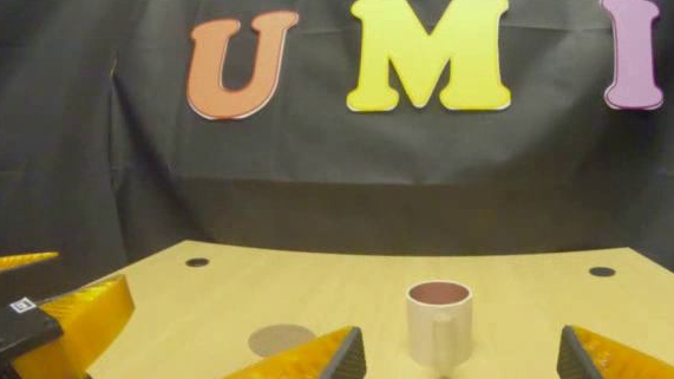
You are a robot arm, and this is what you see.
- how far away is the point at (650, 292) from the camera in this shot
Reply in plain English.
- I'd say 43.7 cm.
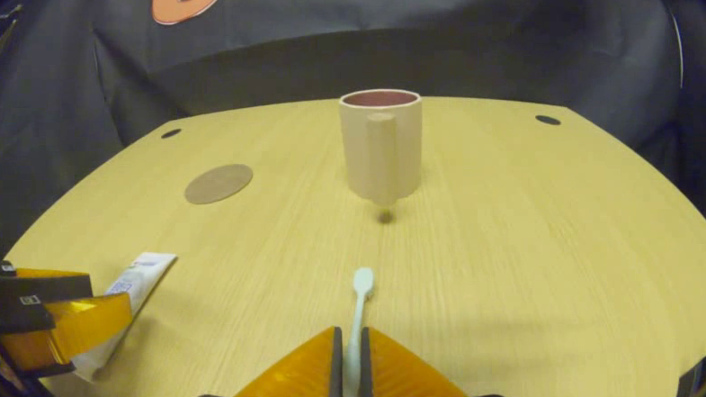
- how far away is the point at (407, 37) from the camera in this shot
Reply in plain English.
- I'd say 51.0 cm.
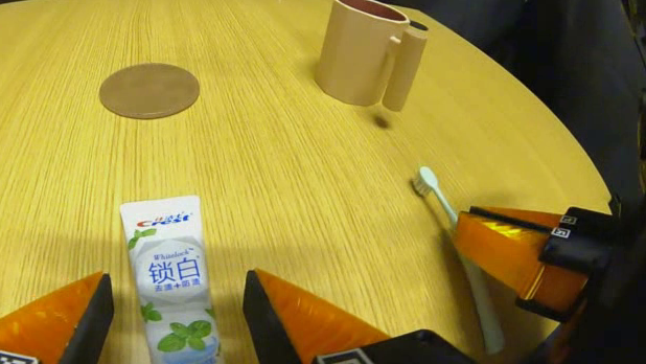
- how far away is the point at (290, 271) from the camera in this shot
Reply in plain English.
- I'd say 18.2 cm.
